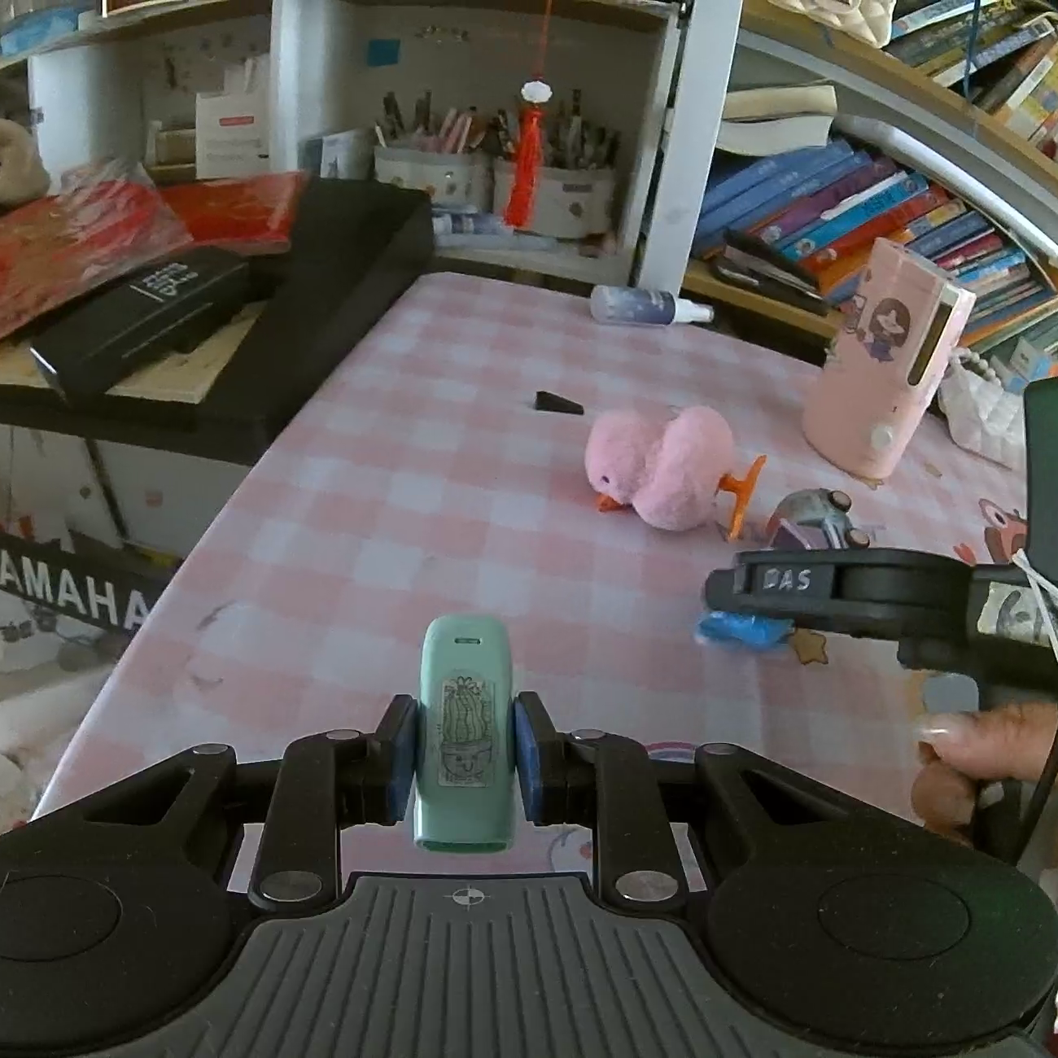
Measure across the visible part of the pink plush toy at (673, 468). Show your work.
Physical size ≈ 6.1 cm
Edge pixels: (666, 529), (680, 412)
Size in the image = √((680 − 666)² + (529 − 412)²) = 118 px
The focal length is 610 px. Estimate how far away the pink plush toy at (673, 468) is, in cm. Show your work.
Distance from the camera = focal length × physical size ÷ size in the image = 610 × 6.1 ÷ 118 = 31.5 cm
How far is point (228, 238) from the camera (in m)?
0.432
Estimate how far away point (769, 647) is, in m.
0.269
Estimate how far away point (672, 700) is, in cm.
24.5
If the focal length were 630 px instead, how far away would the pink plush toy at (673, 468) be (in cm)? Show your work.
Distance from the camera = focal length × physical size ÷ size in the image = 630 × 6.1 ÷ 118 = 32.6 cm
